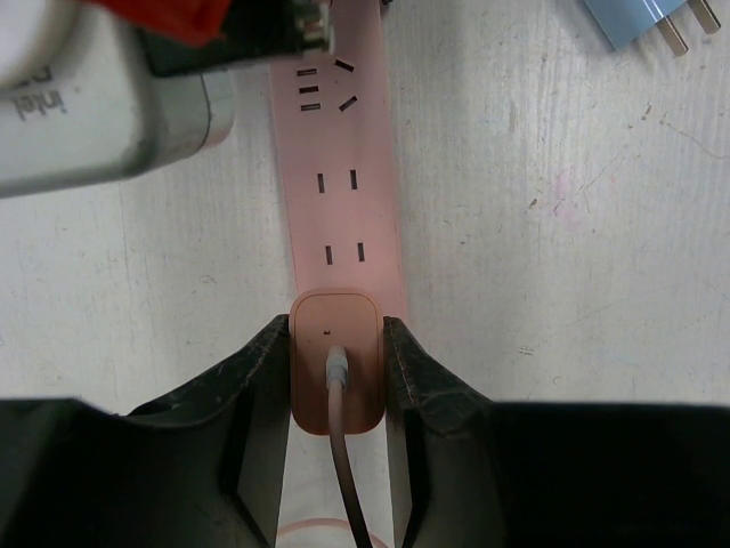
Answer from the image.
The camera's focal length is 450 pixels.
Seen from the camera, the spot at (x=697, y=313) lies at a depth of 0.193 metres.
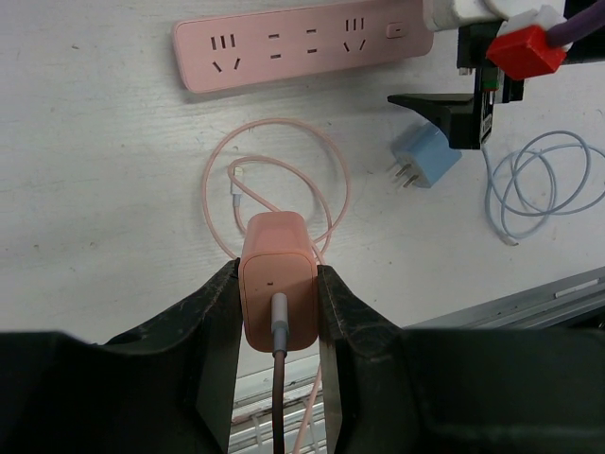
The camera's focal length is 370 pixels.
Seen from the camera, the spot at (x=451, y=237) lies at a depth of 0.369 metres.
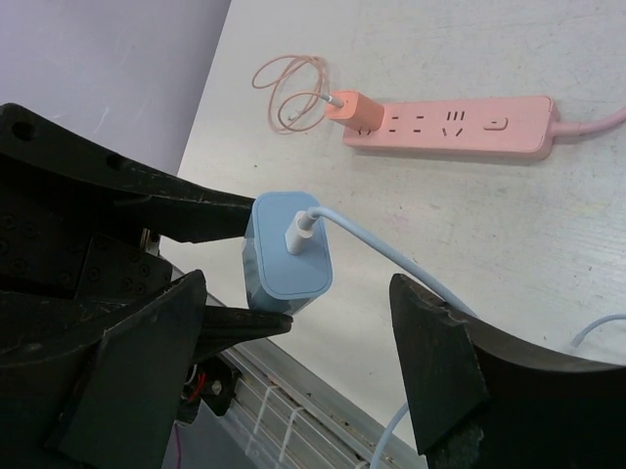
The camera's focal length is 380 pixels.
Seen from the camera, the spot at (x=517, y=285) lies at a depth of 0.297 metres.
